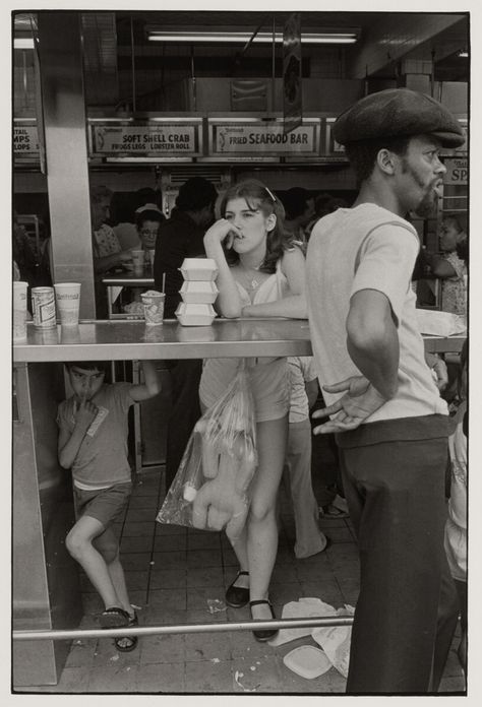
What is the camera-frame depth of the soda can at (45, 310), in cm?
277.3
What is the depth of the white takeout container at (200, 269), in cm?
283.4
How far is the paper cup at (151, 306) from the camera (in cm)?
288.7
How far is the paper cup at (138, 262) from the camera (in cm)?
593.8
